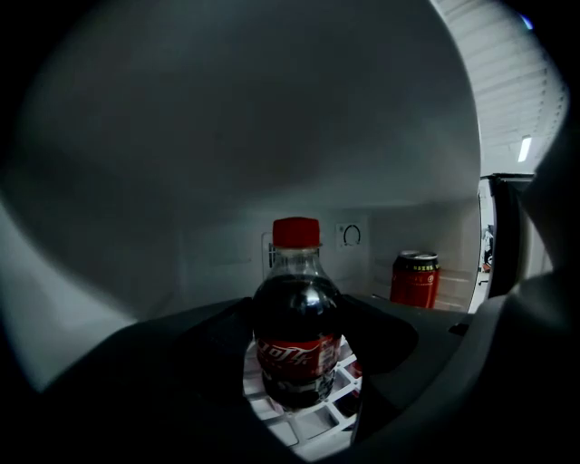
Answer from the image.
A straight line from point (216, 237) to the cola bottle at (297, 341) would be 0.15 m long.
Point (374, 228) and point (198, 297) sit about 0.32 m from each other.
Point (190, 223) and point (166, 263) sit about 0.06 m from each other.
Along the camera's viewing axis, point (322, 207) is 0.22 m out.
